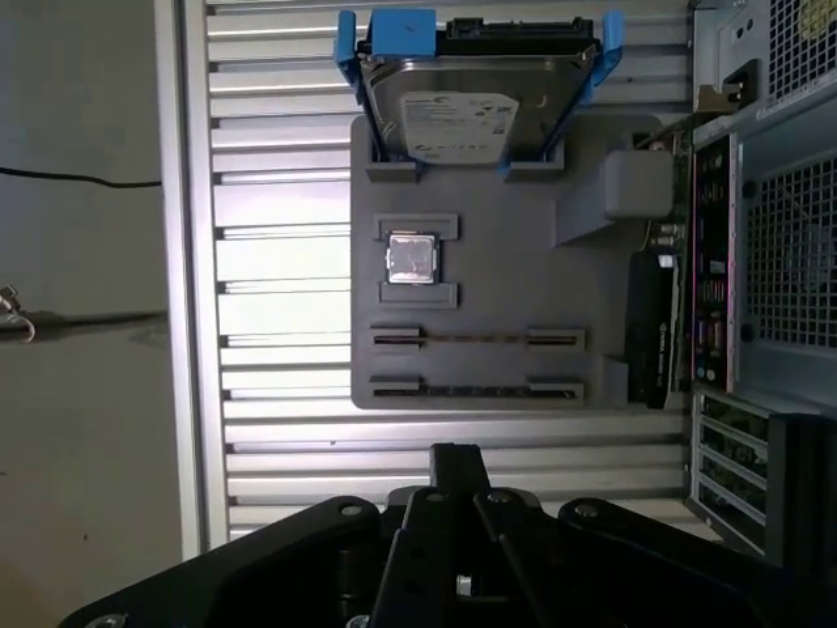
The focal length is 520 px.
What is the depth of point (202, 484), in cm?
38.7
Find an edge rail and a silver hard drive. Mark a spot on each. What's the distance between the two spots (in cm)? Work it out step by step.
Edge rail: at (185, 262), depth ≈ 37.2 cm
Silver hard drive: at (471, 111), depth ≈ 25.9 cm
Gap across the image ≈ 20.5 cm
Depth gap = 37.2 − 25.9 = 11.3 cm
Straight-line distance = √(gap across the image² + depth gap²) = √(20.5² + 11.3²) = 23.4 cm
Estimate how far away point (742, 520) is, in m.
0.312
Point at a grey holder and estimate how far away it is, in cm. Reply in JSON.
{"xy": [608, 381], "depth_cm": 35.2}
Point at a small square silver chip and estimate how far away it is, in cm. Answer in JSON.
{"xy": [412, 257], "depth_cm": 35.1}
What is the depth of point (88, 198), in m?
1.186
